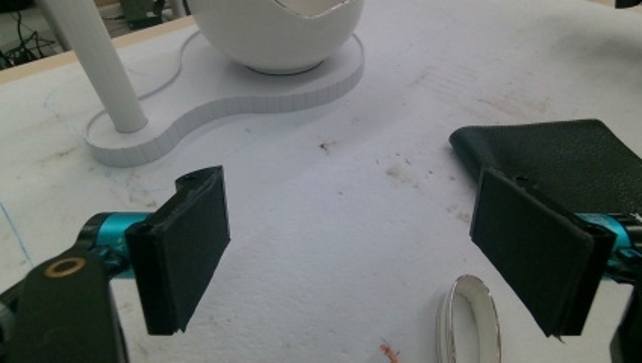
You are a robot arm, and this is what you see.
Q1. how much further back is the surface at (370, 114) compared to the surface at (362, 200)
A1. 6.0 centimeters

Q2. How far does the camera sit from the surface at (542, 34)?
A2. 37.7 centimeters

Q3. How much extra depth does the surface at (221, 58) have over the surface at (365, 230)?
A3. 10.4 centimeters

